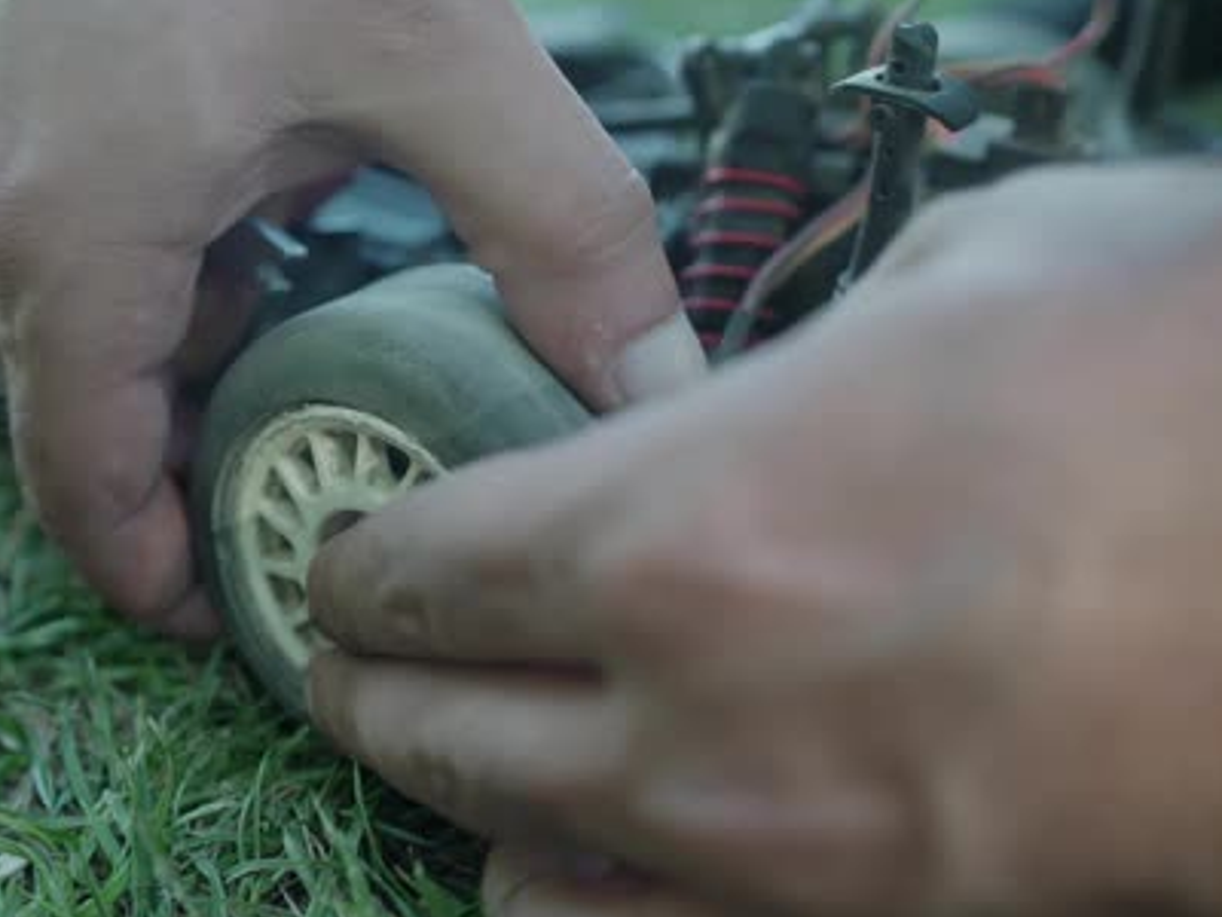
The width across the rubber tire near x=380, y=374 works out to 3 cm.
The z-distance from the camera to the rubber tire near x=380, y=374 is 37 cm.
